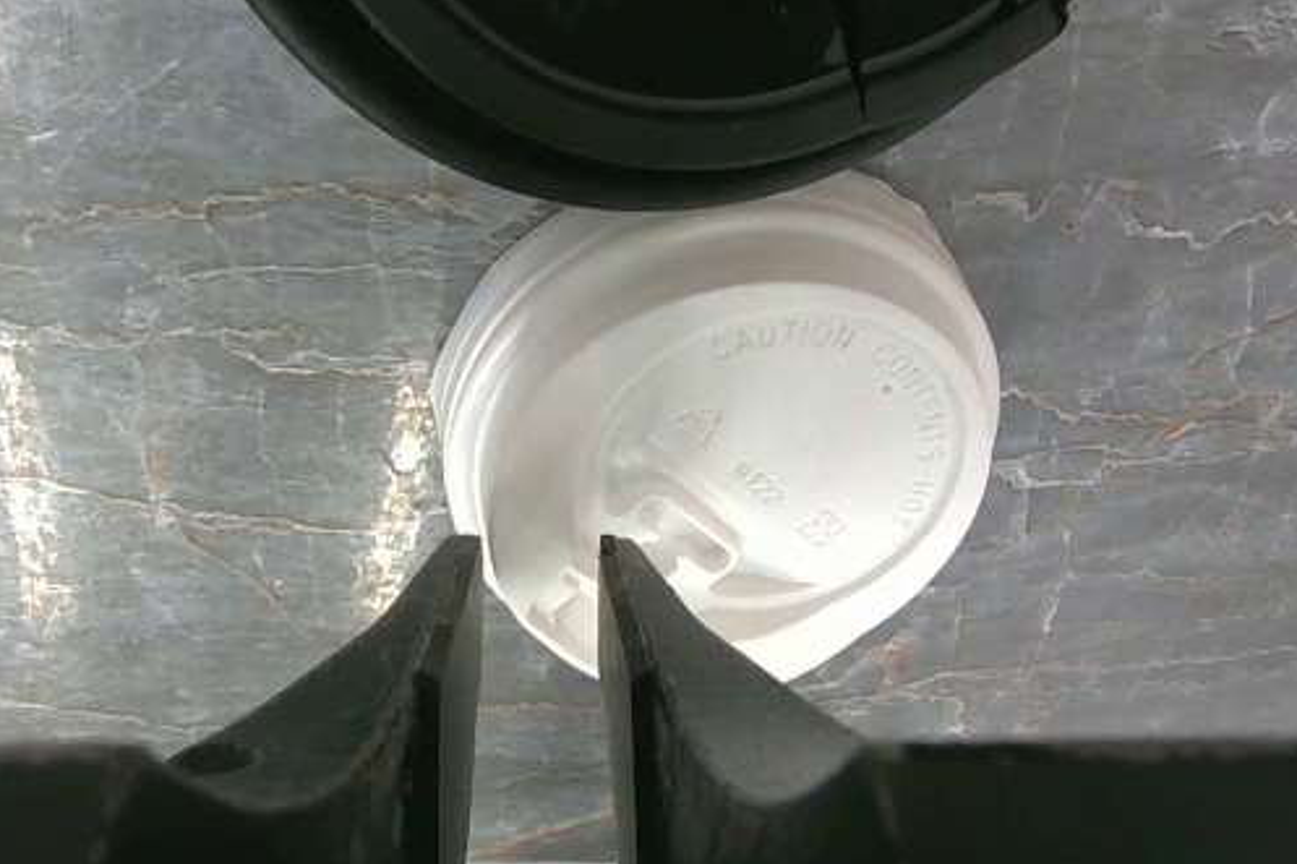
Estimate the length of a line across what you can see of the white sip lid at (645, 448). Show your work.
Actual span ~ 8.7 cm
Edges: (445, 474), (997, 404)
Span in the image = sqrt((997 - 445)**2 + (474 - 404)**2) = 556 px
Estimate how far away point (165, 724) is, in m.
0.233
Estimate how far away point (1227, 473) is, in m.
0.213
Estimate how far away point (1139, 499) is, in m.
0.216
